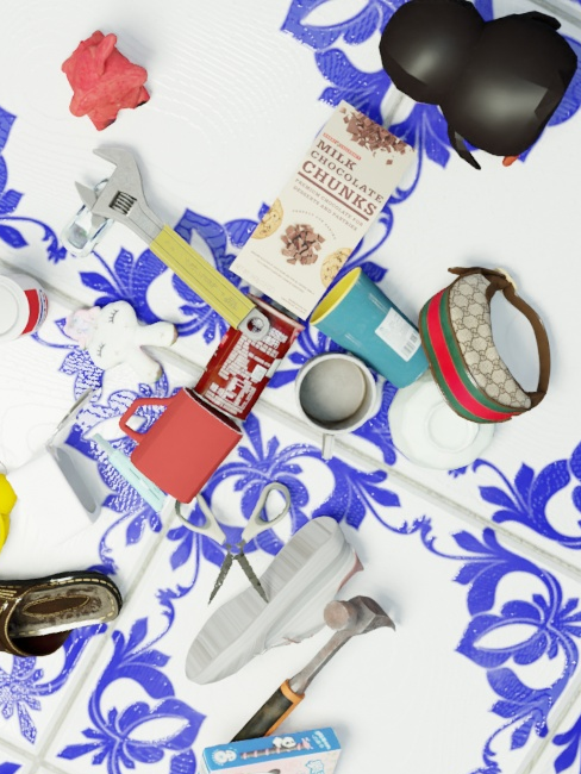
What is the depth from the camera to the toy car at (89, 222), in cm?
117.4
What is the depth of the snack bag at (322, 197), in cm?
113.8
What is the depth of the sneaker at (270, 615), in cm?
119.6
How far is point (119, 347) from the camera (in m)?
1.169
